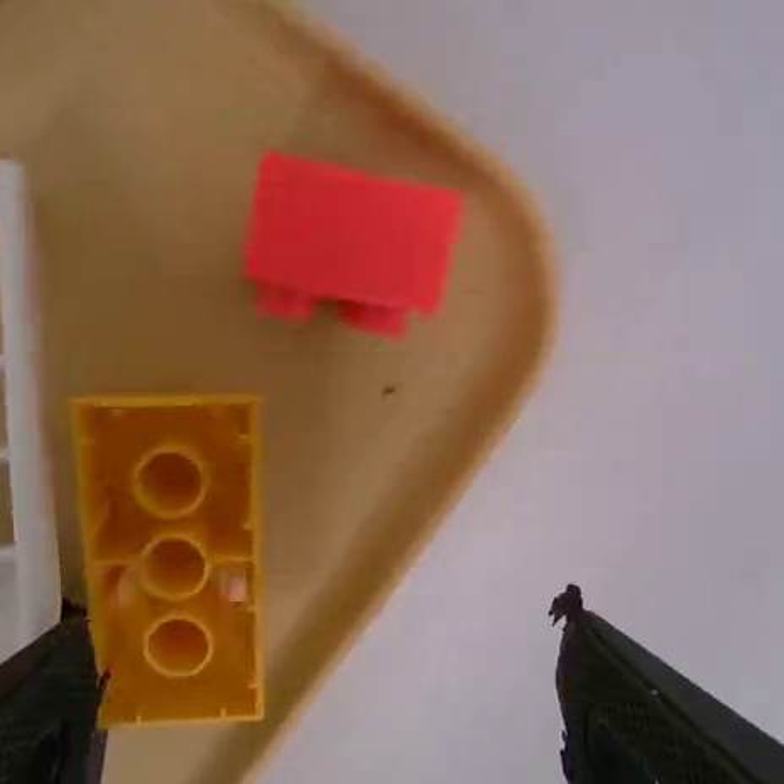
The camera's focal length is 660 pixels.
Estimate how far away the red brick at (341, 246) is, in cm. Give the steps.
Actual span ~ 3.2 cm
Edge pixels: (250, 230), (449, 265)
Span in the image = sqrt((449 - 250)**2 + (265 - 230)**2) = 202 px
Distance from the camera = focal length * actual span / span in the image = 660 * 3.2 / 202 = 10.5 cm
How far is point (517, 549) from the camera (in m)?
0.155
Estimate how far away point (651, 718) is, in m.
0.067
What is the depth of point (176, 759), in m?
0.155
